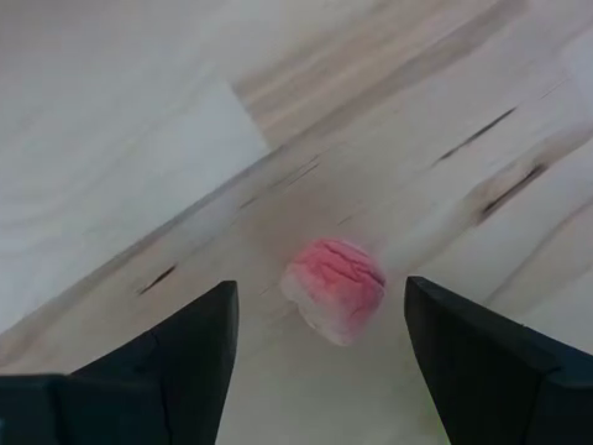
1. Give the depth of point <74, 331> relative to the camera. Tell me briefly.
It's about 11.6 centimeters away.
2. How far off is point <250, 160> from whoever took this picture? Tell me briefly.
Approximately 11.8 centimeters.
3. How far is point <53, 207> from point <250, 160>? Tell me briefly.
approx 5.9 centimeters
4. What's the camera's distance to point <5, 361>? Tell me briefly.
The camera is 11.5 centimeters from point <5, 361>.
